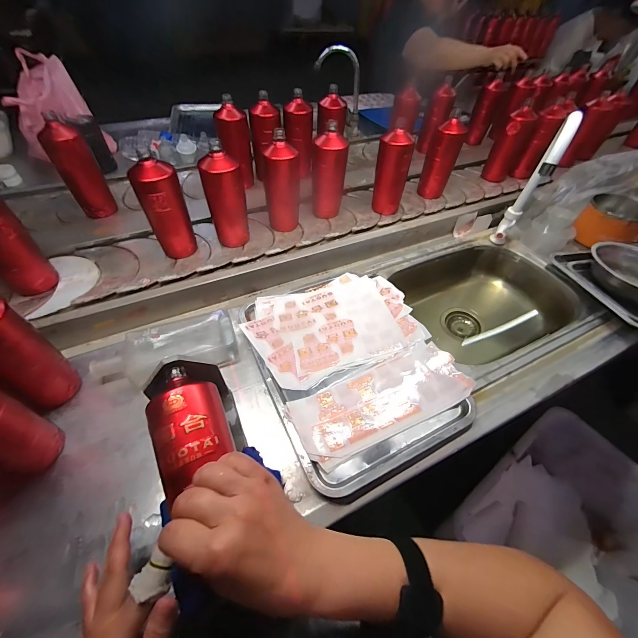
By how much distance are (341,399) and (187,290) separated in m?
0.368

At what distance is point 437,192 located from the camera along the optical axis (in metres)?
0.854

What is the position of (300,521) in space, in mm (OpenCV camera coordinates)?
(-14, 157, 231)

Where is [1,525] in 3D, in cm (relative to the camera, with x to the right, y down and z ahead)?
(-37.3, 24.2, 34.9)

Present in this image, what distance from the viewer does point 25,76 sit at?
0.954m

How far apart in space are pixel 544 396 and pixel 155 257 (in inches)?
31.33

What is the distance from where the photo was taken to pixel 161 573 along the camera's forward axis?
0.265m

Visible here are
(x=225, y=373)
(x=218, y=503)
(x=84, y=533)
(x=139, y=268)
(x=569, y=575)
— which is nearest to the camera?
(x=218, y=503)

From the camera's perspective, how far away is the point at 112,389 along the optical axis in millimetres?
472

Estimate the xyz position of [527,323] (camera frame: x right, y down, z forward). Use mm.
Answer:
(509, 11, 727)

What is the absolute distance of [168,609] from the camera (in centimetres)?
25.1

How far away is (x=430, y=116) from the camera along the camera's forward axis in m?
0.999

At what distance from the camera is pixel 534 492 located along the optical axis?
96.1cm

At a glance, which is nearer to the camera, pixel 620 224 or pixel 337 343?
pixel 337 343

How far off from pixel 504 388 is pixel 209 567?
488mm

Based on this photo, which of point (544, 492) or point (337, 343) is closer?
point (337, 343)

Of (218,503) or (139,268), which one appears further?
(139,268)

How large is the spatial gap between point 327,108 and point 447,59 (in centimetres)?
82.7

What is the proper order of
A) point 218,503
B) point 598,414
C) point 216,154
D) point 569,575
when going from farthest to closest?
point 598,414 → point 569,575 → point 216,154 → point 218,503

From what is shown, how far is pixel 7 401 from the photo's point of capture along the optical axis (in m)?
0.335

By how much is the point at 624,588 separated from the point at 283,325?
1116 millimetres

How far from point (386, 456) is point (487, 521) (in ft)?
2.503

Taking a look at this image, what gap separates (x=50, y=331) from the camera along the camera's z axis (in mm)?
487
